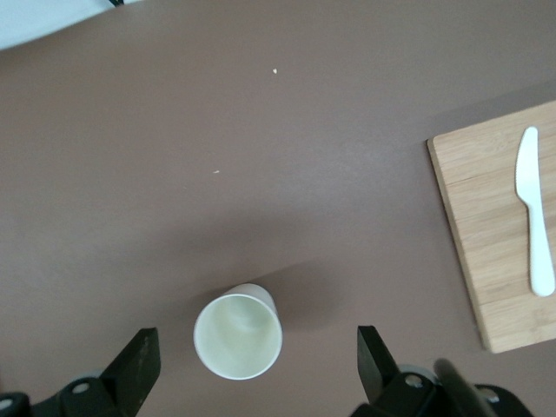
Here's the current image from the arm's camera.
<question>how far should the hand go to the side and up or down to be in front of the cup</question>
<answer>left 3.1 cm and down 9.6 cm</answer>
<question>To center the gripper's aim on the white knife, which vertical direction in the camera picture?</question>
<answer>up</answer>
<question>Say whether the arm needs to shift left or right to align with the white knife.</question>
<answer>right</answer>
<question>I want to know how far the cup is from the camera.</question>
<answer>35.5 cm</answer>
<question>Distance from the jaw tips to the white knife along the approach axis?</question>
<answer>17.9 cm</answer>
